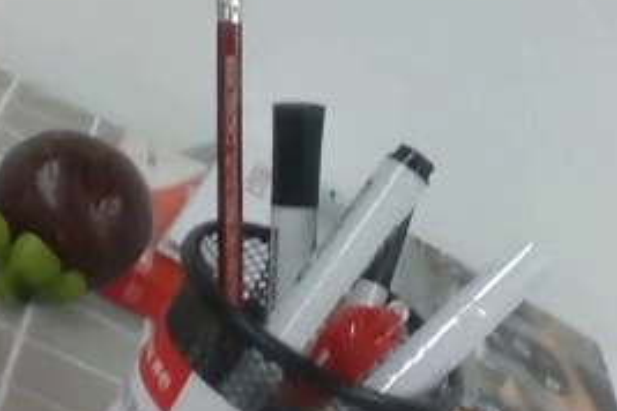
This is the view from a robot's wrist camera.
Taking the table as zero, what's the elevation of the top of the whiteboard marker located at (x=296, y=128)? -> 141 mm
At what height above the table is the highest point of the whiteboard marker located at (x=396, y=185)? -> 145 mm
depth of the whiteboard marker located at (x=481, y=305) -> 404 mm
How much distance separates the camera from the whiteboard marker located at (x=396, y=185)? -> 398 mm
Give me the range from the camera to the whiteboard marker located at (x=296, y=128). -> 416 mm
